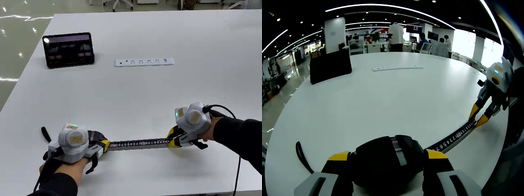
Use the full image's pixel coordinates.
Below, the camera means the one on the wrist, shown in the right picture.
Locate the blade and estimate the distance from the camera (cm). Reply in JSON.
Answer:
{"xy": [461, 134], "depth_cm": 16.4}

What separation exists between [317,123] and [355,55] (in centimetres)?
87.2

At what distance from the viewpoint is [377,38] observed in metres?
2.873

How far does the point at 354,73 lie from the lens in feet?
1.425

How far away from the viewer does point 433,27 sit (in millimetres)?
4731

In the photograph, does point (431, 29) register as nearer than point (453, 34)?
No

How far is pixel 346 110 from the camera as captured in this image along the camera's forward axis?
0.741ft

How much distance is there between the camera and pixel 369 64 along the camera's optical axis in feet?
1.879

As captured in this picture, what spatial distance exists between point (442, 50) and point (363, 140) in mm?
1862

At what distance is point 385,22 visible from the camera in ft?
15.479

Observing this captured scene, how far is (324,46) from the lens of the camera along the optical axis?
363.4cm

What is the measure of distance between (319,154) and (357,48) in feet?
10.045

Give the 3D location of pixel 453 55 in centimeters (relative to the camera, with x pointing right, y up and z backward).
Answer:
(329.0, 237.7, -412.3)

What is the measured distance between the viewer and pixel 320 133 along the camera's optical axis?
0.160 metres

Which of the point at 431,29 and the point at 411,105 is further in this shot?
the point at 431,29

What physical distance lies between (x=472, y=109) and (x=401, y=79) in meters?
0.285

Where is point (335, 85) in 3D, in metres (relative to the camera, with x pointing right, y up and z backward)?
(-0.232, 0.055, -0.338)

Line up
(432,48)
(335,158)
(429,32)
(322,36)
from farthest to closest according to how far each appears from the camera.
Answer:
1. (322,36)
2. (429,32)
3. (432,48)
4. (335,158)
